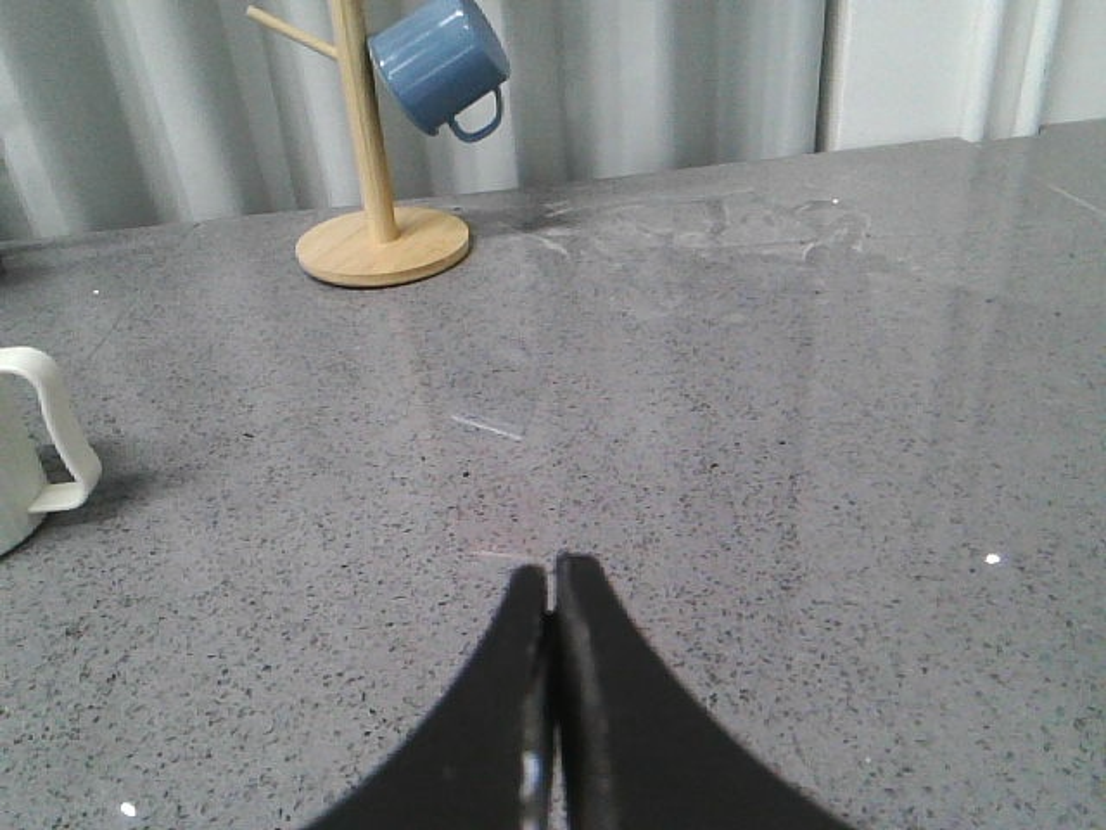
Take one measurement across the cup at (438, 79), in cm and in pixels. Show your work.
Real span ≈ 7.9 cm
Edges: (400, 103), (500, 43)
Span in the image = √((500 - 400)² + (103 - 43)²) = 117 px
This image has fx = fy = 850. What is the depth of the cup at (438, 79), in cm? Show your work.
Depth = focal length · real span / span in the image = 850 · 7.9 / 117 = 57.4 cm
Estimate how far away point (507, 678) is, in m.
0.083
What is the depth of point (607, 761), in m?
0.070
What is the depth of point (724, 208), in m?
0.665
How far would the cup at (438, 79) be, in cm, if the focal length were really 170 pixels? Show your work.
Depth = focal length · real span / span in the image = 170 · 7.9 / 117 = 11.5 cm
